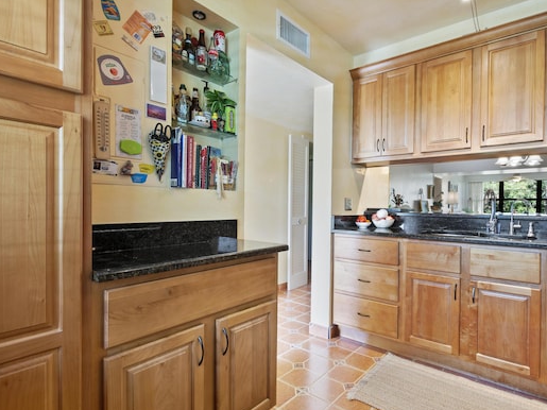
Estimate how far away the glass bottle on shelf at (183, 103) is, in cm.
160.7
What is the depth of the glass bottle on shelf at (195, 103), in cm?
167.7
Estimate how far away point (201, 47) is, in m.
1.688
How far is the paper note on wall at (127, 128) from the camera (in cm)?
138.8
